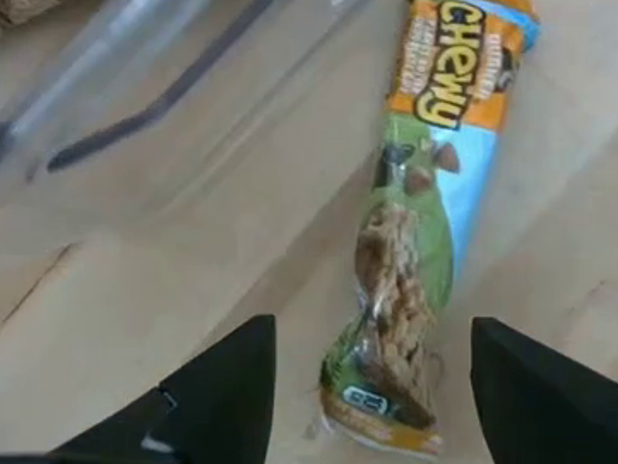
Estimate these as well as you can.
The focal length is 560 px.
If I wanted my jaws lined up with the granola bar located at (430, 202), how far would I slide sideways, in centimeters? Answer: right: 1.6 cm
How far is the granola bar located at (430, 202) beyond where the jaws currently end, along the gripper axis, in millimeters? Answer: about 35 mm
